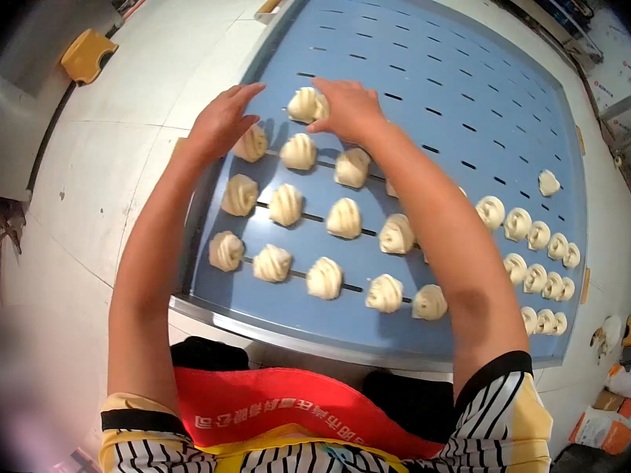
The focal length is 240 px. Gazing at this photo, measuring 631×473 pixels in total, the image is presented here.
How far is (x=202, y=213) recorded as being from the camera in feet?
1.28

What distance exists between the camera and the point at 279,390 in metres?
0.33

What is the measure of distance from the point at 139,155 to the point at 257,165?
1.981 ft

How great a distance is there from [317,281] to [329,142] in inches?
9.53

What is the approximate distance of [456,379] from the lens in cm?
17.2

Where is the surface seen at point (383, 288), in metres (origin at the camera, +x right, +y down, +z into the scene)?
(0.102, 0.078, 0.352)

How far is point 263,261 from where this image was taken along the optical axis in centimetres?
34.9

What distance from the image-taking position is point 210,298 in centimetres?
38.7

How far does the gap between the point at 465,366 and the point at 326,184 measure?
1.114 ft

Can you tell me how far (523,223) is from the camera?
355 mm

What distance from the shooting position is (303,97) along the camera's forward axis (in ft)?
1.22

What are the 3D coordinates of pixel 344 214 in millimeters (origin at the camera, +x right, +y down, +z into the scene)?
(42, -32, 349)

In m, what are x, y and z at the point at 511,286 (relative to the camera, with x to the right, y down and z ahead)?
(0.182, 0.047, 0.168)

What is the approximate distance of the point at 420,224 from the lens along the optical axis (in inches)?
9.20

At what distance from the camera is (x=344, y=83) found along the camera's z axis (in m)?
0.30
